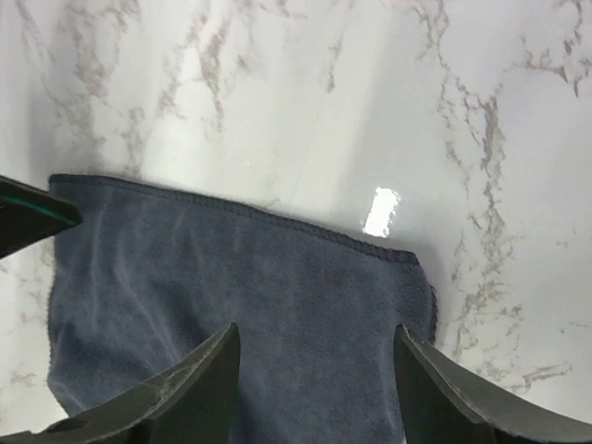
<question>How far forward along the gripper's axis does the navy towel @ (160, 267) sit relative to the gripper's fingertips?
[A] 0.06 m [B] 0.10 m [C] 0.17 m</question>
<answer>[B] 0.10 m</answer>
<question>Can you confirm the navy towel lies to the right of the end effector?
[A] Yes [B] No</question>
<answer>[B] No</answer>
